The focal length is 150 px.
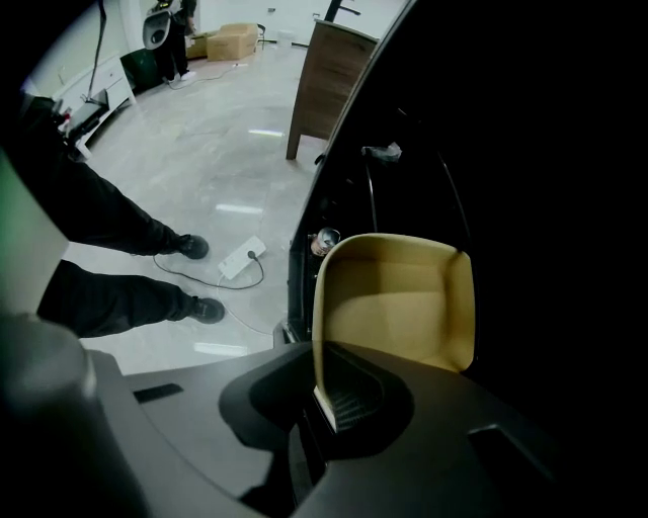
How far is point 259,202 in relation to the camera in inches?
30.04

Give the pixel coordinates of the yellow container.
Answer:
[396,303]

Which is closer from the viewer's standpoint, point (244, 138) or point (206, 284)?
point (206, 284)

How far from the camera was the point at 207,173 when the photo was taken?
2.289ft

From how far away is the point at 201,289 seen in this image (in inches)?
23.46

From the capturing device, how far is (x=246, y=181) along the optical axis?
2.504ft

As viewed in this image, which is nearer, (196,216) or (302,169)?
(196,216)

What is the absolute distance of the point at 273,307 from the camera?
0.678 metres

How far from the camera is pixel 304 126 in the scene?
662mm

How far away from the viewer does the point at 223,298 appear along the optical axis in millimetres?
617

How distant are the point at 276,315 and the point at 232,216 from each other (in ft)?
1.799

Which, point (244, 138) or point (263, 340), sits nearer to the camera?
point (263, 340)

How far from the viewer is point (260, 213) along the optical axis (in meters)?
0.752

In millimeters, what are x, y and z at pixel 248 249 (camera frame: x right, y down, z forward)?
(-352, -72, 694)

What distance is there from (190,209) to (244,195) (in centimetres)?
30.3

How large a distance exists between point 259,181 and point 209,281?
60.8 centimetres

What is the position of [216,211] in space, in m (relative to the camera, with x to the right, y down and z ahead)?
(-0.549, -0.273, 0.682)

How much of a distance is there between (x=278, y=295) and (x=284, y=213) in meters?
0.432
